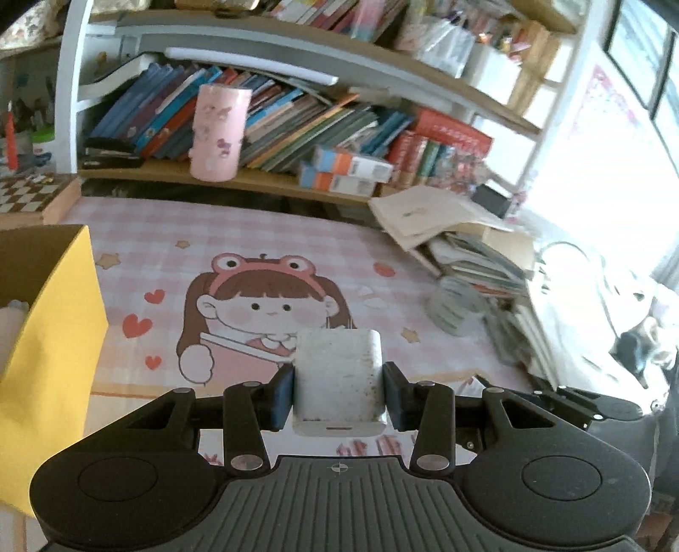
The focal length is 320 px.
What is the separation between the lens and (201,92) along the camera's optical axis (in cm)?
39.7

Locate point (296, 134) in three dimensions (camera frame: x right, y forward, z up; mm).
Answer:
(-85, 540, 296)

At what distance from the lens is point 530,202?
1.06 m

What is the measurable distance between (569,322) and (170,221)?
0.69 meters

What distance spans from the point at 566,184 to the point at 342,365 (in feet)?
4.52

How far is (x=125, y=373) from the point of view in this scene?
234 millimetres

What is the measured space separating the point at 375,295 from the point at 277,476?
0.39 meters

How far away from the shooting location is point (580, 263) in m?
1.03

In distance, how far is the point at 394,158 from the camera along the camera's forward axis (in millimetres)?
614

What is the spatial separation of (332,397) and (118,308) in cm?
28.6

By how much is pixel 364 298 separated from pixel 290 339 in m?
0.13

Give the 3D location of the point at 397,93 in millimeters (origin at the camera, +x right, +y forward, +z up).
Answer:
(132, 636, 471)

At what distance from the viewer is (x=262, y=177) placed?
556 mm

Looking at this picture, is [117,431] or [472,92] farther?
[472,92]

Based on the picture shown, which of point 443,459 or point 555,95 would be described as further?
point 555,95

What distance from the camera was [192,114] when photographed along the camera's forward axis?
0.46 m

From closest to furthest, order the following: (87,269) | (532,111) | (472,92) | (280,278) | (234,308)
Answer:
(87,269) → (234,308) → (280,278) → (472,92) → (532,111)

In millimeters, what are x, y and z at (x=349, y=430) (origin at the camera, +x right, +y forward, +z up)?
(3, 128, -60)

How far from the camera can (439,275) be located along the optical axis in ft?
1.75

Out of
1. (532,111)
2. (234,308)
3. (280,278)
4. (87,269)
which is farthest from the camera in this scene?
(532,111)

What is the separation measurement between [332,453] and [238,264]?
26.7 centimetres

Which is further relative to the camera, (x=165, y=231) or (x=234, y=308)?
(x=165, y=231)

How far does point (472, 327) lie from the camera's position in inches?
16.72
